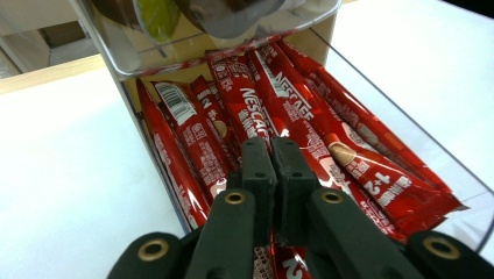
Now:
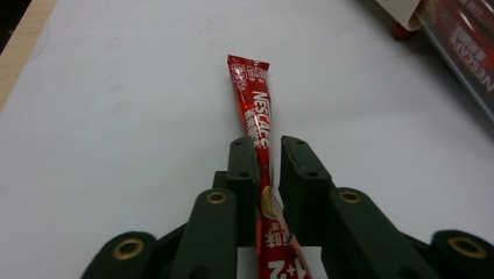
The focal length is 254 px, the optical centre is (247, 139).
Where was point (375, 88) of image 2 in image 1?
hidden
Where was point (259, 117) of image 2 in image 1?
moved
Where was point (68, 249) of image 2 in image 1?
out of view
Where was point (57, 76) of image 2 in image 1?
out of view
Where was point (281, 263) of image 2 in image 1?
moved
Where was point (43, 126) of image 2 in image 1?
out of view
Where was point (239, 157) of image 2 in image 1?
on the gripper
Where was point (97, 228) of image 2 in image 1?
out of view
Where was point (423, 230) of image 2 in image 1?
out of view
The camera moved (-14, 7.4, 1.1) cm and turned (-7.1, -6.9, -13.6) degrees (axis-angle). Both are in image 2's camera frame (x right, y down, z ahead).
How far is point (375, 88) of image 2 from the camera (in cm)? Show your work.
Match in image 1: hidden, so can't triangulate
Depth ≈ 15.9 cm
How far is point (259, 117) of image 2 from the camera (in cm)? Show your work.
Match in image 1: it moved, so can't triangulate
Depth ≈ 11.4 cm
